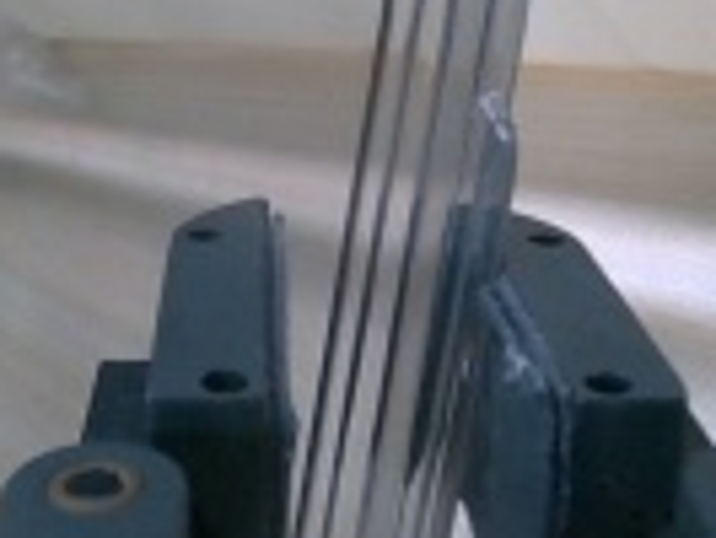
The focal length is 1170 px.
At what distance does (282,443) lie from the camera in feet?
0.258

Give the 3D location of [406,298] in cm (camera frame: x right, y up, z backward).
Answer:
(0.4, -0.3, -10.4)

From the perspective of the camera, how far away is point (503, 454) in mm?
87

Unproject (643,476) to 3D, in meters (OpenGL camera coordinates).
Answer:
(0.018, -0.013, -0.076)

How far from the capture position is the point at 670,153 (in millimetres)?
182

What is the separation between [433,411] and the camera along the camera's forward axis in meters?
0.099

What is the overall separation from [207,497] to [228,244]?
0.030 metres

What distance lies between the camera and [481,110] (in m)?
0.105

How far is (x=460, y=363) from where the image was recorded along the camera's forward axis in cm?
9.8

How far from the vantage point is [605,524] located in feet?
0.253

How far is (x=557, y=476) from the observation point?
0.254ft

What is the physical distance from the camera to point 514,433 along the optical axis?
0.276 ft

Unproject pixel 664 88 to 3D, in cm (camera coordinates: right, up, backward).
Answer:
(4.8, 2.9, -18.9)
